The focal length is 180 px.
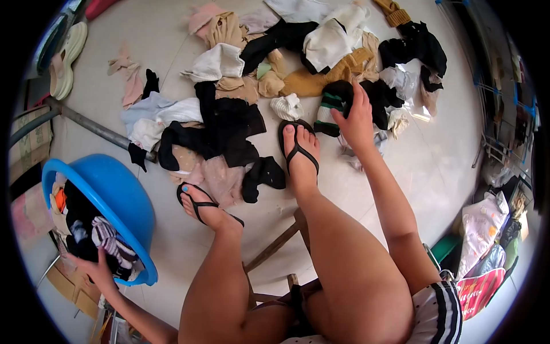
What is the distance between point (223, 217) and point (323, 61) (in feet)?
1.511

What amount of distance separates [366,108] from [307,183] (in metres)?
0.226

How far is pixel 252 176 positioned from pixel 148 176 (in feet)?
1.074

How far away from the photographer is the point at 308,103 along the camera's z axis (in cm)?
41.2

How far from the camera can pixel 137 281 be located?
1.170 feet

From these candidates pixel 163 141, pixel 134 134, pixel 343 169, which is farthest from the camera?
pixel 343 169

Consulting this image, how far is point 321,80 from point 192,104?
0.966 feet

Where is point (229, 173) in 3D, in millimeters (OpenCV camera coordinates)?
(-114, 6, 417)

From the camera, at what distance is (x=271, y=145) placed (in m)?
0.442

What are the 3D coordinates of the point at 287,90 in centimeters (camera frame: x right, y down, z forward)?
(2.4, -17.6, 35.8)

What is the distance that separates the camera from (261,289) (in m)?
0.702

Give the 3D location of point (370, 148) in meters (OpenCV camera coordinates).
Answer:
(0.179, -0.042, 0.299)

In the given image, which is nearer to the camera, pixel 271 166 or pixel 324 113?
pixel 324 113

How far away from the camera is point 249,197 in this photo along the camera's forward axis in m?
0.460

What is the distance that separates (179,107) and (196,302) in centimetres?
38.0

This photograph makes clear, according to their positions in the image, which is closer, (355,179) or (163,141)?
(163,141)

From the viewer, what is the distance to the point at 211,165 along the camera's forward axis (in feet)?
1.281

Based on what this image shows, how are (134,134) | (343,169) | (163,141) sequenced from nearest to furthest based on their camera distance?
(163,141) < (134,134) < (343,169)

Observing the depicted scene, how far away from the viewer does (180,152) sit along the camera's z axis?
333 millimetres

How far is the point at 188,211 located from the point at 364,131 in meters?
0.497

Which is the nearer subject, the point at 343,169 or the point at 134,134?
the point at 134,134

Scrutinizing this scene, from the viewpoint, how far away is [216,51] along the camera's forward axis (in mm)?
270

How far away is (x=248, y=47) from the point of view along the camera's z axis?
0.949ft
